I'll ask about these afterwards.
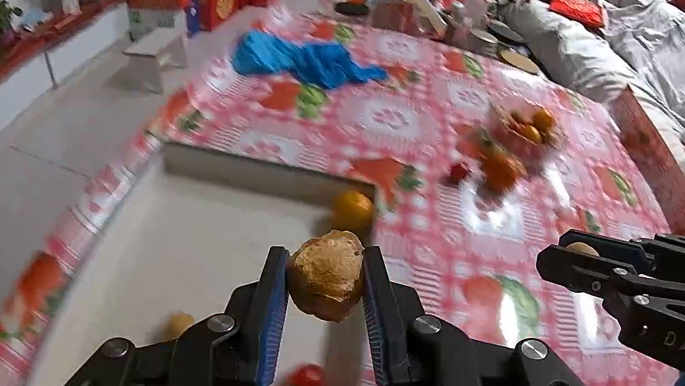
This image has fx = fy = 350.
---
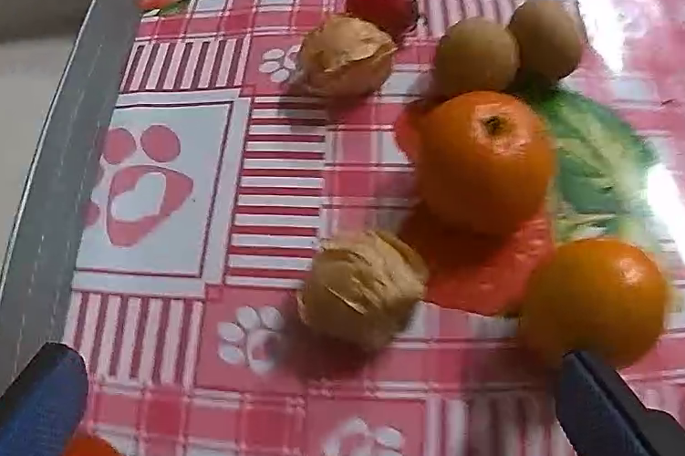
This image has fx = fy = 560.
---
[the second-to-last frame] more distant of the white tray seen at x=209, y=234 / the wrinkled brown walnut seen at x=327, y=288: the white tray
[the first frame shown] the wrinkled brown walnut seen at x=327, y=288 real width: 23 mm
